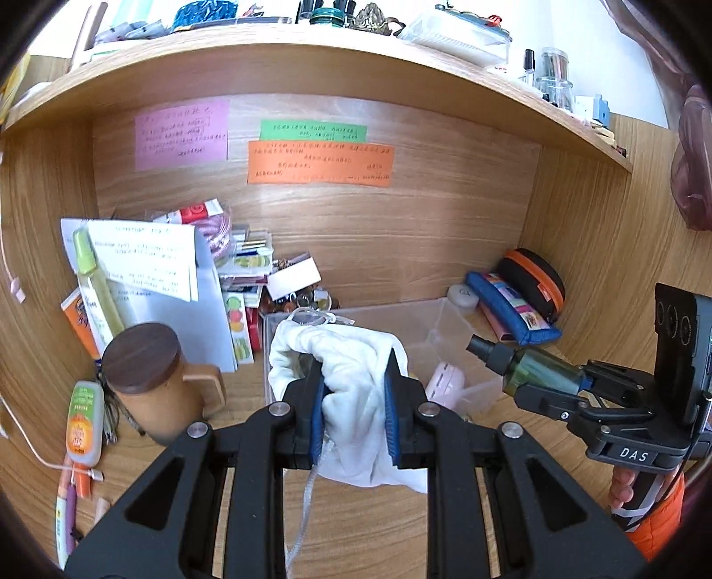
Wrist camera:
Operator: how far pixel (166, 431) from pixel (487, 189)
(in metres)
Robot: 0.585 metres
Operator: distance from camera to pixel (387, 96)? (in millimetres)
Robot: 276 millimetres
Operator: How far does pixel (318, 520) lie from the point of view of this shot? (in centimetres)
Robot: 18.3 centimetres
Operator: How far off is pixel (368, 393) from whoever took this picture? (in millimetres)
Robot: 98 millimetres
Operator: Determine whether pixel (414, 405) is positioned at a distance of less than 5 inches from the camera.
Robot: yes
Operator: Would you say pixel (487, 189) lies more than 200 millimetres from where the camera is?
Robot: yes
